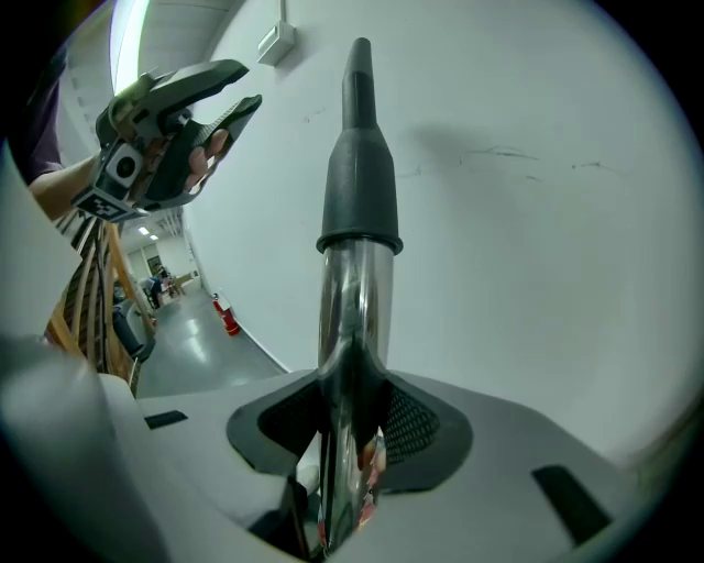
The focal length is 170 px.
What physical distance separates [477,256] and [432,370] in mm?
219

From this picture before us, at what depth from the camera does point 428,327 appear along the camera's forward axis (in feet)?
0.825

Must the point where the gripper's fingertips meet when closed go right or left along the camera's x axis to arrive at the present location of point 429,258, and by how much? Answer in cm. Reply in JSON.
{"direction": "right", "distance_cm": 11.3}

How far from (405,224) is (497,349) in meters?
0.232

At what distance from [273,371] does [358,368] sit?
3.898 ft

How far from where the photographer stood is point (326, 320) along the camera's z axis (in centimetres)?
8.7

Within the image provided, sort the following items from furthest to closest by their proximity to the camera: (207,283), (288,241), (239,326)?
(207,283) → (239,326) → (288,241)

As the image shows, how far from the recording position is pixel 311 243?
1.125 feet

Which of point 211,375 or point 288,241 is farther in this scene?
point 211,375

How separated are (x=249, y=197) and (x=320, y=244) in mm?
527

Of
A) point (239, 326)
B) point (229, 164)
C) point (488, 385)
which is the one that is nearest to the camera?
point (488, 385)

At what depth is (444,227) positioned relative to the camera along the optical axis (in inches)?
7.37

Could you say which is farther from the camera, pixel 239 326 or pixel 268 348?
pixel 239 326

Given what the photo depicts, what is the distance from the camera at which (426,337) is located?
260mm

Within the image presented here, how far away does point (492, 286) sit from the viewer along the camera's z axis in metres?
0.175

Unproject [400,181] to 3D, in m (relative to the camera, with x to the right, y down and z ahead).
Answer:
(0.064, -0.134, 0.196)

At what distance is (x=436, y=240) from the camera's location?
200 millimetres

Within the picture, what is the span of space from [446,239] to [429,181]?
75mm

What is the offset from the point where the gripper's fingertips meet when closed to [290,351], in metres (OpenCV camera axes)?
(-0.263, 0.249, 0.571)

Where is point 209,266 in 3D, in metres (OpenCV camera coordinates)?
(-1.311, -0.149, 1.248)

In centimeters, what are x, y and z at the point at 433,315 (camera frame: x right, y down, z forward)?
(12.6, 5.0, 23.9)

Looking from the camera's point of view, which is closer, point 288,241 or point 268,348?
point 288,241

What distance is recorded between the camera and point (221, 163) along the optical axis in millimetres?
498

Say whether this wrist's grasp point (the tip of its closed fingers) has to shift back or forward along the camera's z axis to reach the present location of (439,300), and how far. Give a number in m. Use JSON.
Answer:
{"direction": "forward", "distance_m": 0.120}

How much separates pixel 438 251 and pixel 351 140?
0.169 m

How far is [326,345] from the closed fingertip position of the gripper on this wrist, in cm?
3.0

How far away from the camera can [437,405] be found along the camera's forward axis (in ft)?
0.178
